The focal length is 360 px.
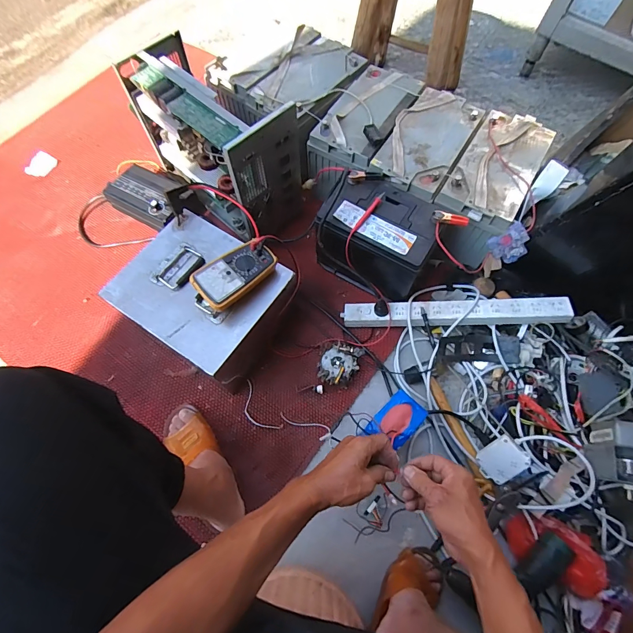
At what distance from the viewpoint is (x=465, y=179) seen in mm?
800

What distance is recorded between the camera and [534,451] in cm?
71.2

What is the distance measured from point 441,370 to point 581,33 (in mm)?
1151

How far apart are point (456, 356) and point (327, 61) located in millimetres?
837

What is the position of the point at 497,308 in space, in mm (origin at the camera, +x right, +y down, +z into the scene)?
(402, -19, 806)

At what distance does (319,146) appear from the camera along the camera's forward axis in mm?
877

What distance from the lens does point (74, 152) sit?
111.8 centimetres

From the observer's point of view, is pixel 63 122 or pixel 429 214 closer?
pixel 429 214

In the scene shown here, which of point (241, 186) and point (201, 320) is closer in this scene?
point (201, 320)

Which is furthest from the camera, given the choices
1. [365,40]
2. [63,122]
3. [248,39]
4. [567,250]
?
[248,39]

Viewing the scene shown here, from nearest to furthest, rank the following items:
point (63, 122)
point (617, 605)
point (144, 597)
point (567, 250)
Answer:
point (144, 597) → point (617, 605) → point (567, 250) → point (63, 122)

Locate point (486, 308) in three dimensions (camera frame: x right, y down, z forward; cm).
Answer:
(38.0, -1.7, 80.9)

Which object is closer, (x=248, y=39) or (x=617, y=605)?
(x=617, y=605)

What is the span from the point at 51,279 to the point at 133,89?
522 mm

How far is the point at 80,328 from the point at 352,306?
66.5 cm

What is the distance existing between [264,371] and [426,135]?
0.67m

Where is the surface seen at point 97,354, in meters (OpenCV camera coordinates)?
(-0.523, 0.092, 0.866)

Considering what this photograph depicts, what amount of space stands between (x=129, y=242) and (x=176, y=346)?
19.29 inches

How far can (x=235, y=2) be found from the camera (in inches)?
56.95

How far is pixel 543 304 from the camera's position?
787 millimetres

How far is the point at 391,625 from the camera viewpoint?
547mm

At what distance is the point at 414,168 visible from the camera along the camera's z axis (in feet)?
2.67

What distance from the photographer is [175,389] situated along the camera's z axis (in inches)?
32.76
